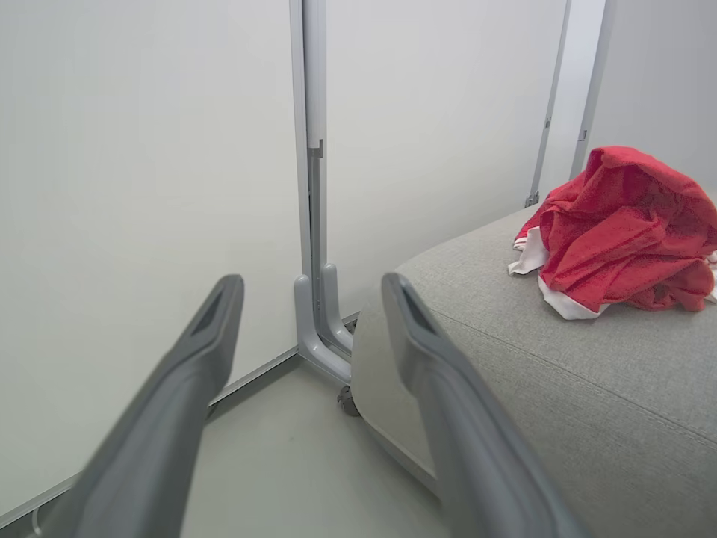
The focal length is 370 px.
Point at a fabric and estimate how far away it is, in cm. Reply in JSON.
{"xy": [627, 223], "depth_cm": 34.0}
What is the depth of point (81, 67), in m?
0.411
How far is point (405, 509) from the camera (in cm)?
55.1
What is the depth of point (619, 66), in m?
1.058
